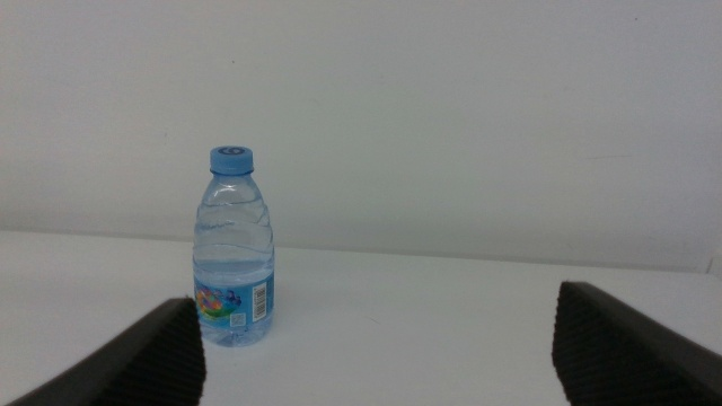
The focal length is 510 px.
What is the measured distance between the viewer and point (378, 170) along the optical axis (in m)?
0.650

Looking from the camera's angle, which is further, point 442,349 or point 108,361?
point 442,349

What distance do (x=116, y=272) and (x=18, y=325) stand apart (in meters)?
0.114

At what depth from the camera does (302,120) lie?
2.055ft

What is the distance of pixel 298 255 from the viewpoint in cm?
59.9

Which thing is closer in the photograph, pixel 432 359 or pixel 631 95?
pixel 432 359

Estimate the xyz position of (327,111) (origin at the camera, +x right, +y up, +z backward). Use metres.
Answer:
(-0.030, 0.115, -0.622)

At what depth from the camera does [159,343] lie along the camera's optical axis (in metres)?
0.101

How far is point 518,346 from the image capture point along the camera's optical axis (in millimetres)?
477

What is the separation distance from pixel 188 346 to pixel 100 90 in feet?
1.931

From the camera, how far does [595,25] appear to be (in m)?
0.582

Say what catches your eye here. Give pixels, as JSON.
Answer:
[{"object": "water bottle", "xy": [234, 254]}]

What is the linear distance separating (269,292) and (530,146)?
38.3cm

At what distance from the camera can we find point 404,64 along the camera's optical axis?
0.600 m

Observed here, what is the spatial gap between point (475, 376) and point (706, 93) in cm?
46.0

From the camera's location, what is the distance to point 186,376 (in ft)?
0.373

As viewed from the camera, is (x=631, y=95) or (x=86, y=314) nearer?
(x=86, y=314)

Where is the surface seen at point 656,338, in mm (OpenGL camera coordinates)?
(60, -26, -100)
